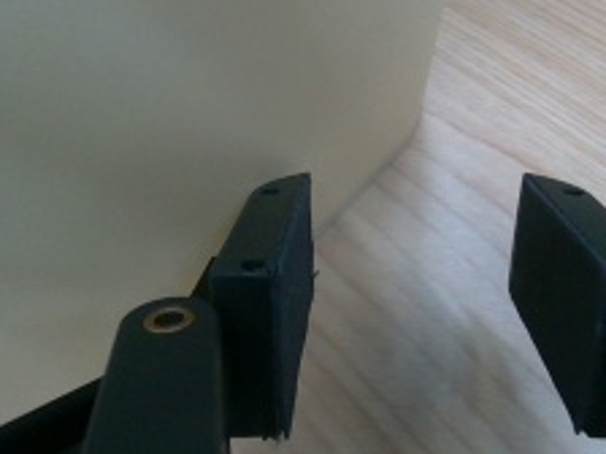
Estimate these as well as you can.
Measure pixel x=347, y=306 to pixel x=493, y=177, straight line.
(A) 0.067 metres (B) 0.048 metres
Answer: (B)
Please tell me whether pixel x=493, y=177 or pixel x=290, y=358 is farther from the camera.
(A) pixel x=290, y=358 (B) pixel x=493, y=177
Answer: (B)
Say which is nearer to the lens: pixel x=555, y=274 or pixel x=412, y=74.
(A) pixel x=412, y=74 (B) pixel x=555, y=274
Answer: (B)
